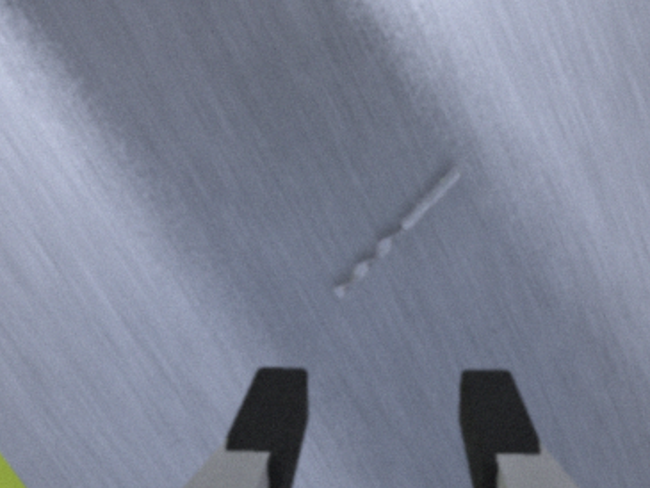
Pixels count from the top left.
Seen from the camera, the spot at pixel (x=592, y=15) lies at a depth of 194 millimeters.
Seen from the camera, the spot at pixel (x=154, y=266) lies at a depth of 240 millimeters.
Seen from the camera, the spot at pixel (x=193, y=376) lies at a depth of 255 millimeters.
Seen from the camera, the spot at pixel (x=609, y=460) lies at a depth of 252 millimeters.
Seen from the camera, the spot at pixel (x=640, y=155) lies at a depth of 209 millimeters.
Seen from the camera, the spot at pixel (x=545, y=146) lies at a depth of 211 millimeters.
